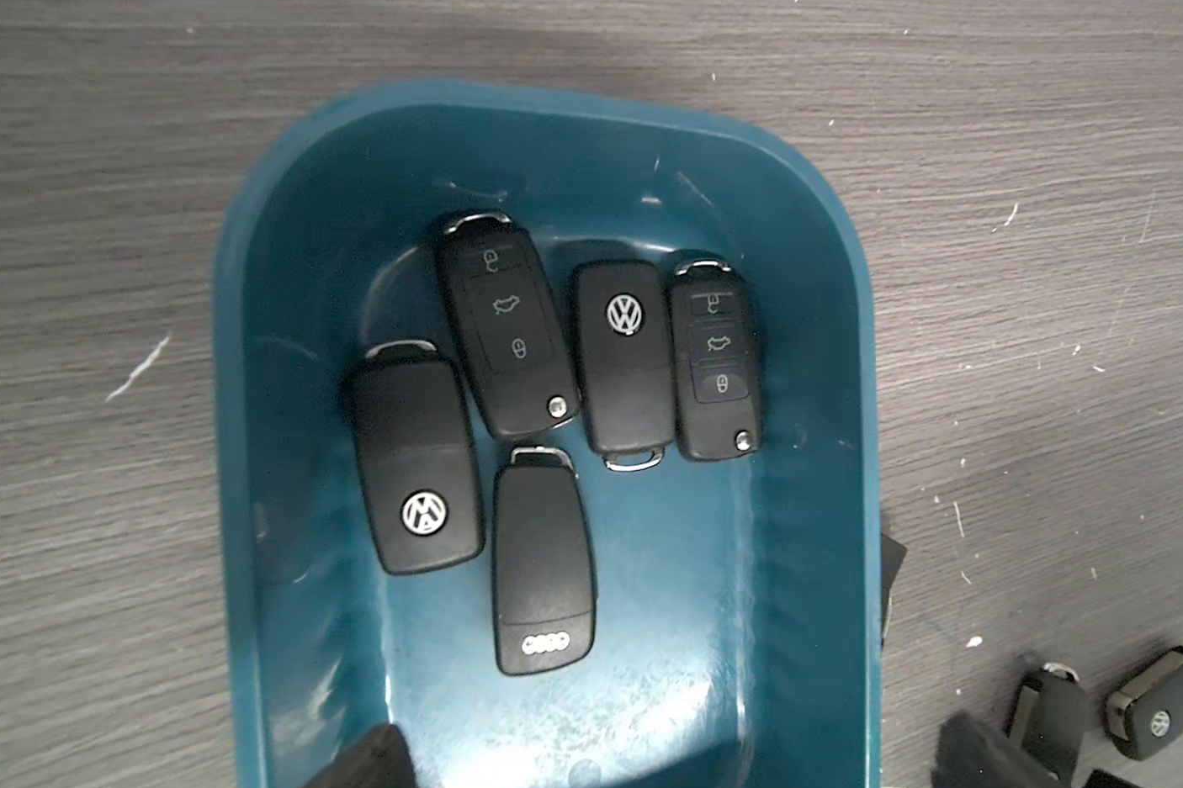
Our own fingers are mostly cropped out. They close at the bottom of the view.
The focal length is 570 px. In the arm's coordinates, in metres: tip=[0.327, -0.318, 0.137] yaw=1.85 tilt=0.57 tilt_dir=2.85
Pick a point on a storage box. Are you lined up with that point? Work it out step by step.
Storage box: at (797, 318)
Spot straight below the gripper: (571, 606)
Gap right in the picture ~ 0.070 m
Gap up in the picture ~ 0.088 m
Picture right, in the arm's axes = (cos(yaw), sin(yaw)) = (cos(1.85), sin(1.85)) = (-0.276, 0.961)
Picture up, in the arm's axes = (-sin(yaw), cos(yaw)) = (-0.961, -0.276)
Move = gap right * picture right + gap up * picture up = 0.070 * (-0.276, 0.961) + 0.088 * (-0.961, -0.276) = (-0.104, 0.043) m
Target = tip + move = (0.327, -0.318) + (-0.104, 0.043) = (0.223, -0.275) m
Length of the move = sqrt((-0.104)**2 + 0.043**2) = 0.113 m
Lined up (within 0.02 m)? 0.113 >= 0.02, so no
